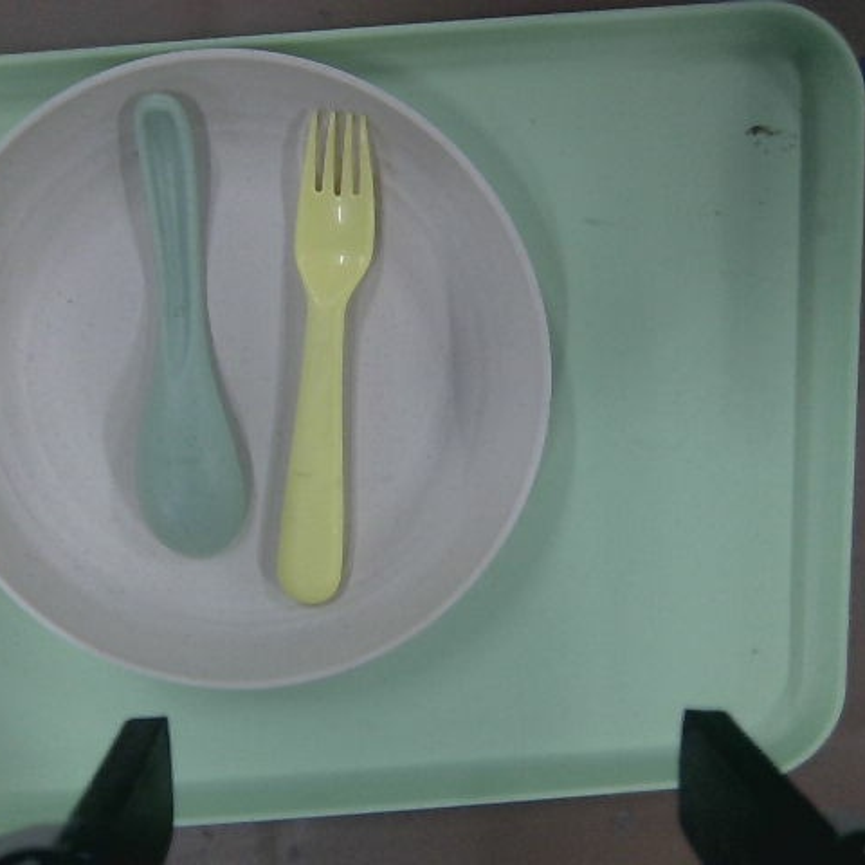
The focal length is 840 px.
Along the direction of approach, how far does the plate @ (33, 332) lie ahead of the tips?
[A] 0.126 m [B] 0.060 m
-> A
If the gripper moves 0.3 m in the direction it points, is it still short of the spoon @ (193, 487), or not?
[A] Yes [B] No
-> B
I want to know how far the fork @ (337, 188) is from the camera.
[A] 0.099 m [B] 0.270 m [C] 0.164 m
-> B
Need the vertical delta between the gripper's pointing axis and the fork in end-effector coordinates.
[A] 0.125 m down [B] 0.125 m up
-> B
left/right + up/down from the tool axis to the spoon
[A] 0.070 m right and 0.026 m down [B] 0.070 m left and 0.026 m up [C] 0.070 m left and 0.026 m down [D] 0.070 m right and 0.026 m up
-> B
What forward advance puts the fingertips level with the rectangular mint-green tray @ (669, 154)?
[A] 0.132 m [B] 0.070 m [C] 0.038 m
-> A
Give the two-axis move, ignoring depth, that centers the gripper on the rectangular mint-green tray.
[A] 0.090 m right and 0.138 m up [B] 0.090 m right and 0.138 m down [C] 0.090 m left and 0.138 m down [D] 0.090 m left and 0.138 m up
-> A
